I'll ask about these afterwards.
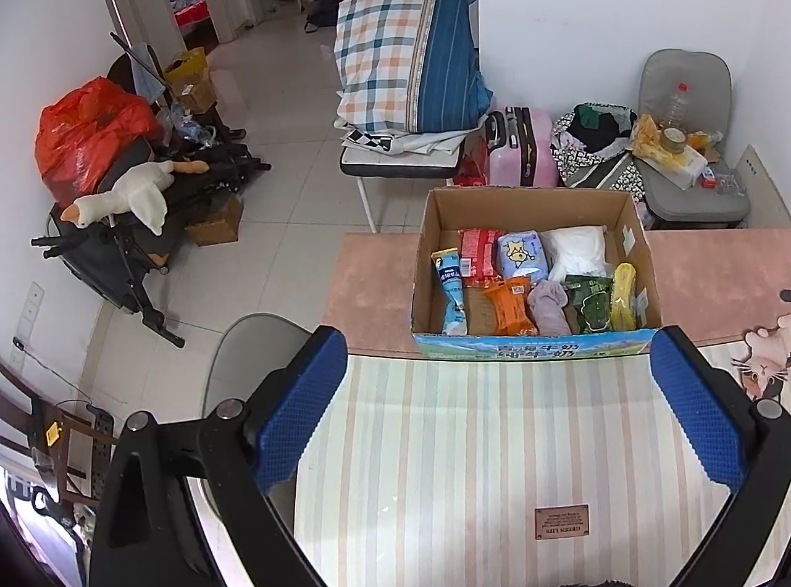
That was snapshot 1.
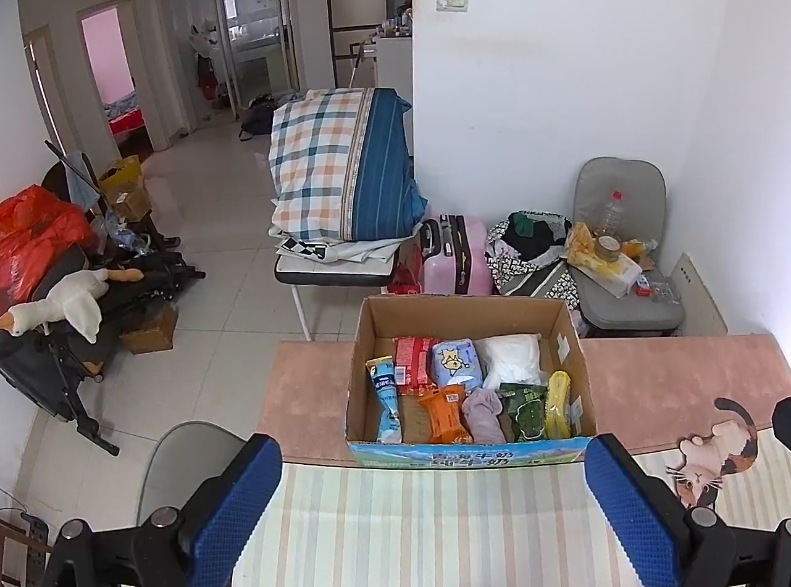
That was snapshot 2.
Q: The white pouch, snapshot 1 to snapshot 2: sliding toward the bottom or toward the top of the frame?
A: Toward the bottom.
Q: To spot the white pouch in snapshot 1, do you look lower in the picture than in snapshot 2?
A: No.
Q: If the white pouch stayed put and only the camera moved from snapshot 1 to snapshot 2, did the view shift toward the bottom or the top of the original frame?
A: The top.
